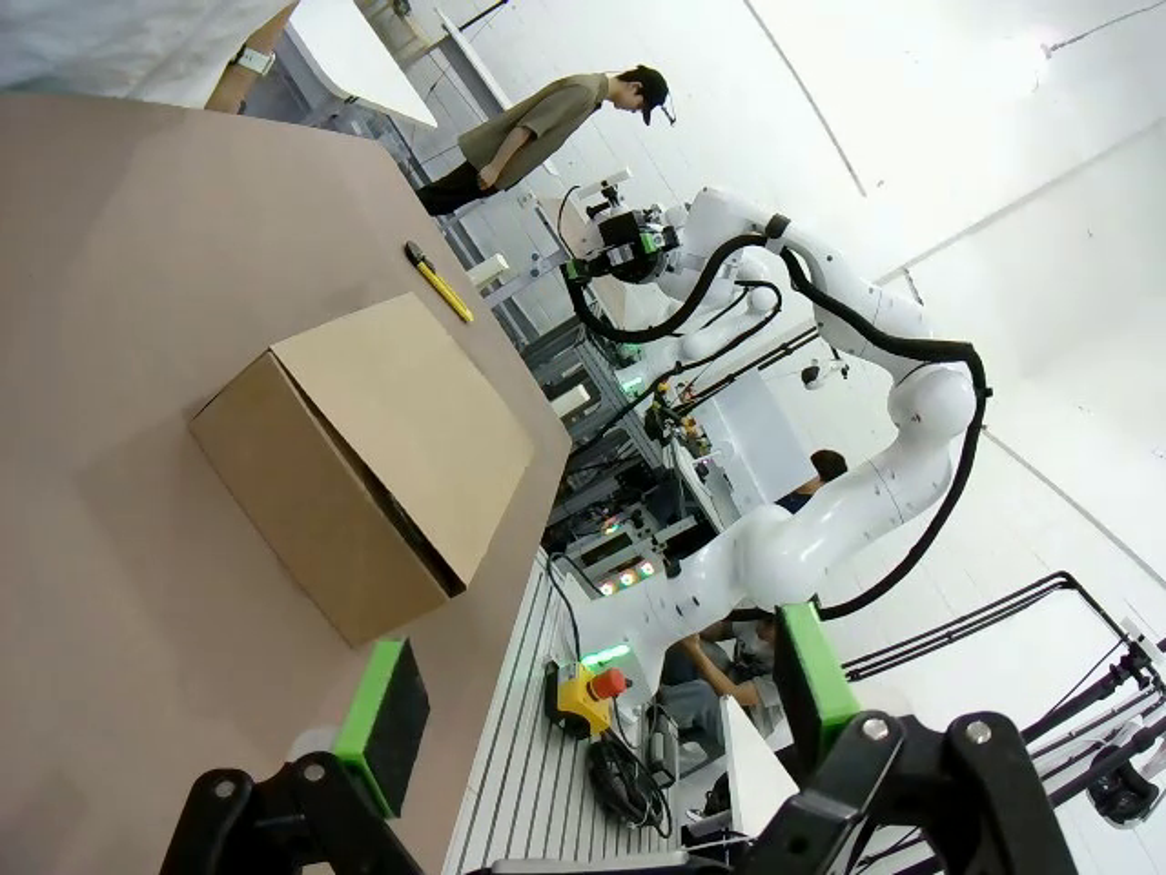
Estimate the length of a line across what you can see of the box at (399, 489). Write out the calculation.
True size ≈ 18.3 cm
Edges: (286, 339), (470, 584)
Size in the image = √((470 − 286)² + (584 − 339)²) = 306 px
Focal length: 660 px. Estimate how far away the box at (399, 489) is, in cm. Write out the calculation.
Distance = focal length × true size / size in the image = 660 × 18.3 / 306 = 39.5 cm
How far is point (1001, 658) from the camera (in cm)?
232.6
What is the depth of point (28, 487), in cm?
22.9
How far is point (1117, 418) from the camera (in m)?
2.932
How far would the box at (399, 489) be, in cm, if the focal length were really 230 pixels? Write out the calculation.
Distance = focal length × true size / size in the image = 230 × 18.3 / 306 = 13.8 cm
